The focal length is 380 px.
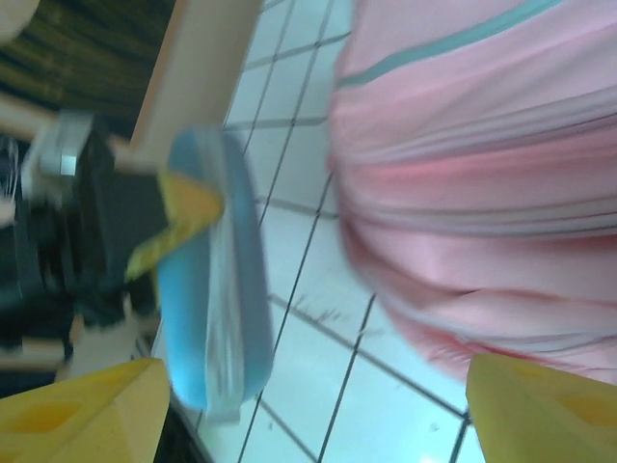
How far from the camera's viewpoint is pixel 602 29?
0.482 ft

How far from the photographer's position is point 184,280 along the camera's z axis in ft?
0.646

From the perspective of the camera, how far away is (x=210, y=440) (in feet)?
1.438

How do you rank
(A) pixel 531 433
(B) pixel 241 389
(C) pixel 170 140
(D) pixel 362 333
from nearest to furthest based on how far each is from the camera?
1. (A) pixel 531 433
2. (B) pixel 241 389
3. (D) pixel 362 333
4. (C) pixel 170 140

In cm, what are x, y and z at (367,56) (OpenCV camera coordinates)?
(3.7, -11.1, 23.5)

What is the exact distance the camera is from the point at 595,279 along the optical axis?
143 mm

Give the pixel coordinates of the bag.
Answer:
[483,165]

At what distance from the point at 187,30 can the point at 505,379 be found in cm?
71.2

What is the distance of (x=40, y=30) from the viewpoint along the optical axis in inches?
20.72

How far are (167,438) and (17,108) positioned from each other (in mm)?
493

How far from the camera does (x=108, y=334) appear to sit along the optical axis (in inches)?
26.03

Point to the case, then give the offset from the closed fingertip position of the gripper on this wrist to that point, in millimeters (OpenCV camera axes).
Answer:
(207,280), offset (-53, -12, 100)

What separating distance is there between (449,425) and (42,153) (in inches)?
11.56

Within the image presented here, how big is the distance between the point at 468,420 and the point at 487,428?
17.4cm

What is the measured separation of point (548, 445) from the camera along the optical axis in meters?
0.063

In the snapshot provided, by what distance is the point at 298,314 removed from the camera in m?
0.373

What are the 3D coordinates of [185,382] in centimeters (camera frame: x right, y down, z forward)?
(-5.6, 6.7, 17.4)

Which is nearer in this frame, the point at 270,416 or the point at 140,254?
the point at 140,254

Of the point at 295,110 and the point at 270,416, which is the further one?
the point at 295,110
